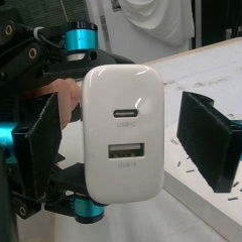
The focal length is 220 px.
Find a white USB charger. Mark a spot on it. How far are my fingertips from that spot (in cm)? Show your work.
Where the fingertips would meet: at (119, 137), depth ≈ 11.2 cm
White USB charger: at (123, 134), depth ≈ 7.8 cm
Ahead = object depth − fingertip depth = 7.8 − 11.2 = -3.4 cm
Right of the fingertips ≈ -0.1 cm
Down from the fingertips ≈ -0.4 cm
Total distance = √(ahead² + right² + down²) = √((-3.4)² + (-0.1)² + (-0.4)²) = 3.4 cm
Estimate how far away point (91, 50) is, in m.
0.096
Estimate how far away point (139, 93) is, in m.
0.077
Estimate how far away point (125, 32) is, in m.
1.656
